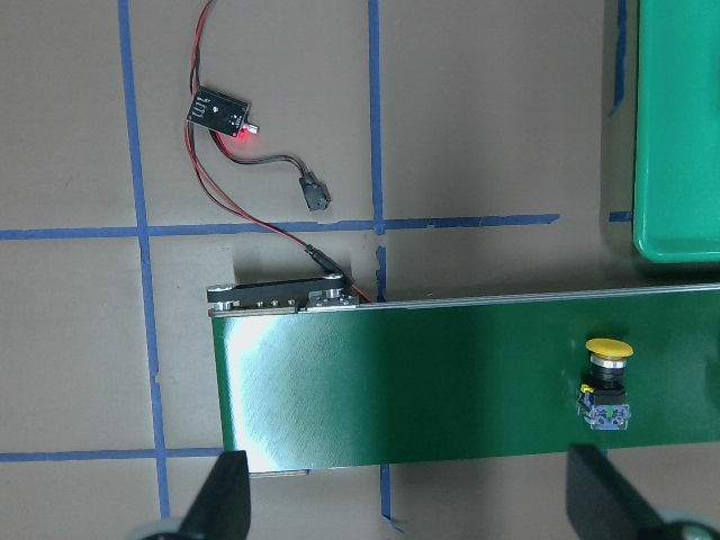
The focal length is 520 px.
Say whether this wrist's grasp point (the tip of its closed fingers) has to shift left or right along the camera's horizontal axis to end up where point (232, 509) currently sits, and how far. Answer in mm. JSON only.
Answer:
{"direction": "left", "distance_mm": 45}

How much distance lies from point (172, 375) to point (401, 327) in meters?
0.253

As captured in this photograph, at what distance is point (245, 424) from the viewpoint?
0.478 metres

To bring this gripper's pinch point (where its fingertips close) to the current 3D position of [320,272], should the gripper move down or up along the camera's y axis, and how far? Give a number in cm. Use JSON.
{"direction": "up", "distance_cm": 5.7}

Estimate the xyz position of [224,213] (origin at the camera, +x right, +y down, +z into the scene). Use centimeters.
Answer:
(-14.0, -6.0, 52.7)

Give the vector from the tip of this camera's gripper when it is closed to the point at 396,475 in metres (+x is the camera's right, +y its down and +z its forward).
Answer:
(0.024, 0.164, 0.408)

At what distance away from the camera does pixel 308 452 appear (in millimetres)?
482

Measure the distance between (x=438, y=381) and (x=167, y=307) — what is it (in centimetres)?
28.5

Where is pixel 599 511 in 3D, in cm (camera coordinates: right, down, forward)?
(5.6, 5.7, 12.4)

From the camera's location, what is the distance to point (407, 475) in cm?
56.9

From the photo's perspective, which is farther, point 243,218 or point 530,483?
point 530,483

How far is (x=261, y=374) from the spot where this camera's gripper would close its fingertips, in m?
0.332

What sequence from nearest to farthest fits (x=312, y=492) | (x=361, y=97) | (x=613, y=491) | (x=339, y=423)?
(x=613, y=491)
(x=339, y=423)
(x=361, y=97)
(x=312, y=492)

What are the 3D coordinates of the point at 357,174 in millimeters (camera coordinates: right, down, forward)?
(-6, -98, 525)

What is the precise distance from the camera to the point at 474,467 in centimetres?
57.0

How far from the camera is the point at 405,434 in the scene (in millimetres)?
483

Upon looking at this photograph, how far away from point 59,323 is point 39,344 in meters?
0.031

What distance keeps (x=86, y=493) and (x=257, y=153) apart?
1.345 ft

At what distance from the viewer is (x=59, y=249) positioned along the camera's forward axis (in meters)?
0.528

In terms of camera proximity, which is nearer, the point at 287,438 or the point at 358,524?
the point at 287,438

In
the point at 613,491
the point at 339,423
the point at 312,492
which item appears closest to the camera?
the point at 613,491

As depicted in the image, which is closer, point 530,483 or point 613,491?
point 613,491

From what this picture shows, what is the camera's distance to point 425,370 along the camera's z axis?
18.78 inches

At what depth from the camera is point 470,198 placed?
53.1 cm

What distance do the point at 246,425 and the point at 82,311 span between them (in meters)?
0.216

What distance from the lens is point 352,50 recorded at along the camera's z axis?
50.9 centimetres

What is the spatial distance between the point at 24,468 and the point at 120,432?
0.114 m
